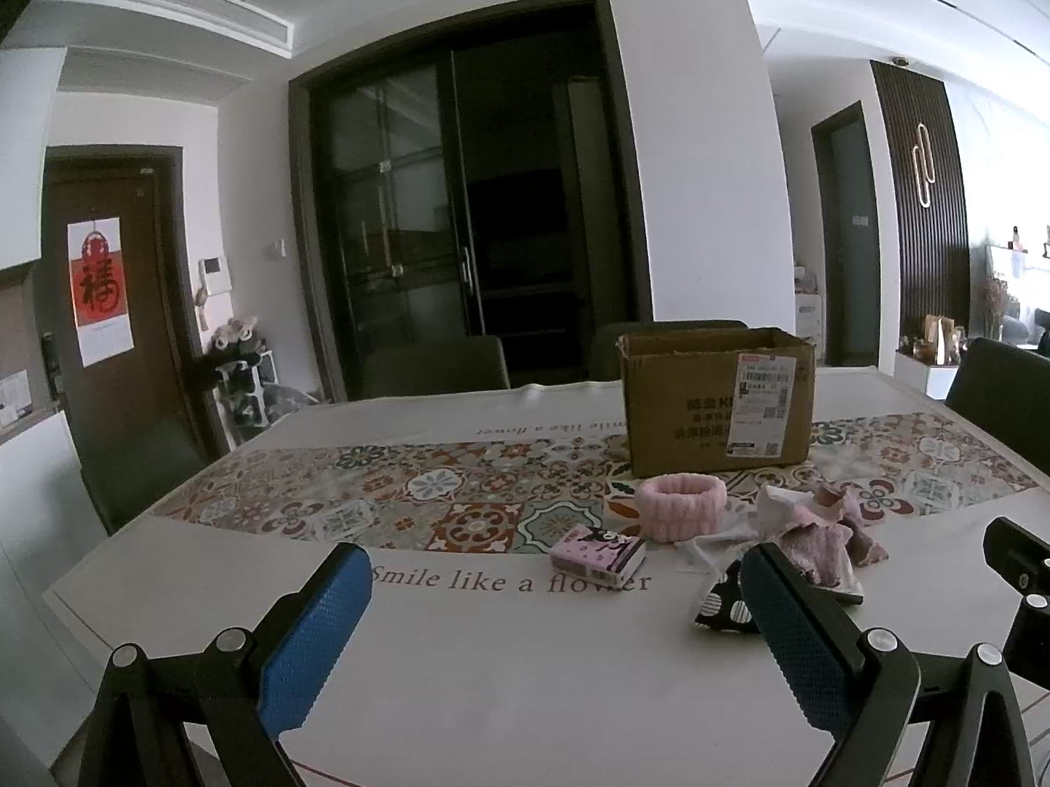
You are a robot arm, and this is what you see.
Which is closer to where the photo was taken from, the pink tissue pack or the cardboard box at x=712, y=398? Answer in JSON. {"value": "pink tissue pack"}
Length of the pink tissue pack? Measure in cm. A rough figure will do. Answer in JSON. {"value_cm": 8}
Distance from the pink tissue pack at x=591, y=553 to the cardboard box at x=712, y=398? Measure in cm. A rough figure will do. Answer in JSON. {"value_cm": 23}
